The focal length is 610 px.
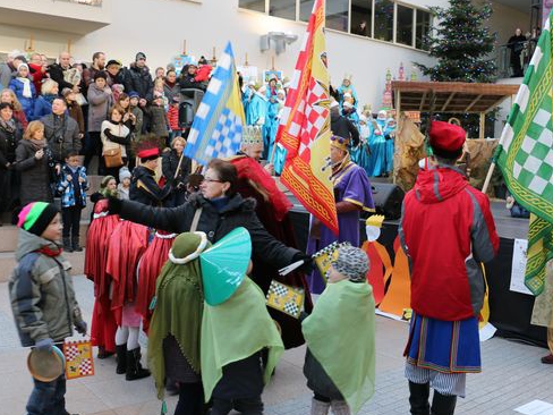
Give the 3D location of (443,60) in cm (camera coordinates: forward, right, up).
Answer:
(2275, 625, 548)

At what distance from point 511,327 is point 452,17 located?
18756 mm

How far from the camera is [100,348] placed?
5.32 meters

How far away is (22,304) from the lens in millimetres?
3408

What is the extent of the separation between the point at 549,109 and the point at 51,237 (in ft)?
11.1

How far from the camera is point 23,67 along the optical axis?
10676 mm

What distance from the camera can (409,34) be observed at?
946 inches

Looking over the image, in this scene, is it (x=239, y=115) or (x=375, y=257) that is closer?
(x=239, y=115)

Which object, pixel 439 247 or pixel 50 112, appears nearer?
pixel 439 247

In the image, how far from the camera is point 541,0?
2043 cm

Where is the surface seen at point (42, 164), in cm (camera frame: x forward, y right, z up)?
(909, -346, 63)

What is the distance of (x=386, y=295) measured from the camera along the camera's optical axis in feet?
23.8

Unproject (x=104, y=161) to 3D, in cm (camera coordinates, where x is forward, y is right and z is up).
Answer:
(1069, -299, 80)

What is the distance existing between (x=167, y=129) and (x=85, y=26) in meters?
4.54

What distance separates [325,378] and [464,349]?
3.18 feet

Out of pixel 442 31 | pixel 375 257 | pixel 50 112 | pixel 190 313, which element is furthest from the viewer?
pixel 442 31

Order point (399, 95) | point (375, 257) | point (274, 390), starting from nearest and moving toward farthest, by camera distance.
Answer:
1. point (274, 390)
2. point (375, 257)
3. point (399, 95)

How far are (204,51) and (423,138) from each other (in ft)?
25.6

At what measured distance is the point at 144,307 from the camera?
4.48 m

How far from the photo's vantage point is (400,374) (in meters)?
5.12

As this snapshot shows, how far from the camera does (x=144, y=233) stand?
492 centimetres

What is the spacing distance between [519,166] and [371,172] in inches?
514

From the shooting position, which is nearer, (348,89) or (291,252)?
(291,252)
